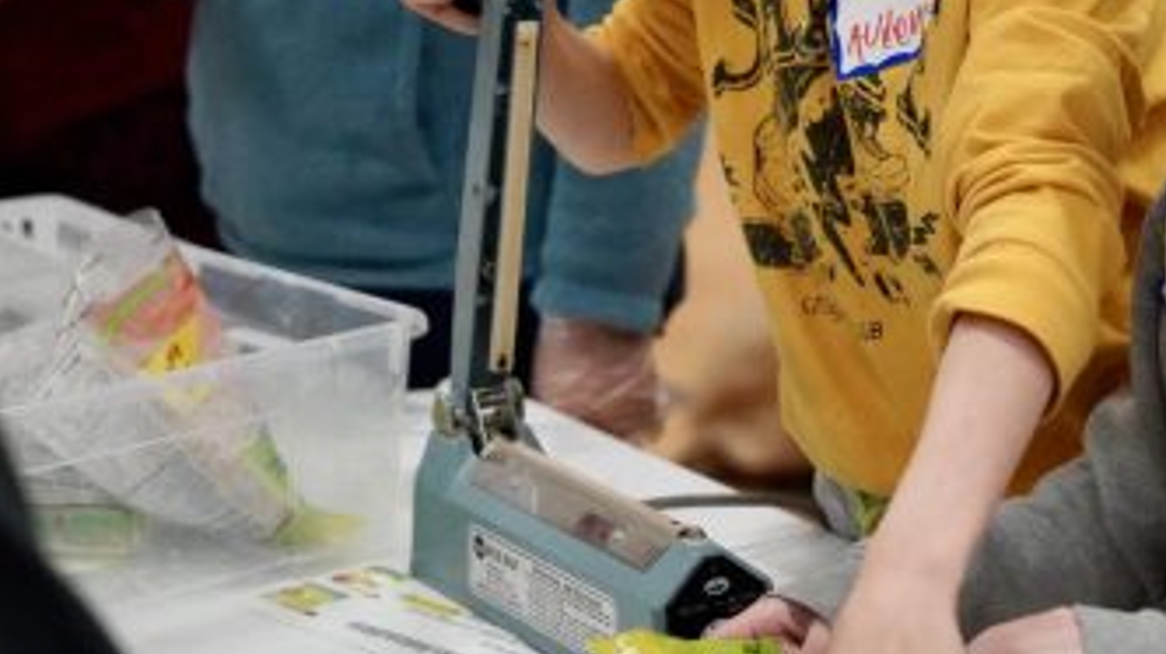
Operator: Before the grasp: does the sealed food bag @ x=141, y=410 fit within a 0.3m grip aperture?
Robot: yep
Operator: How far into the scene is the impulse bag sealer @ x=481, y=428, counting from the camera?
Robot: Depth: 212cm.
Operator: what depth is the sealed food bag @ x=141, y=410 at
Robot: Its depth is about 211cm.
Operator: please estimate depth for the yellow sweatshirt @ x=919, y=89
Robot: It's roughly 209cm from the lens.
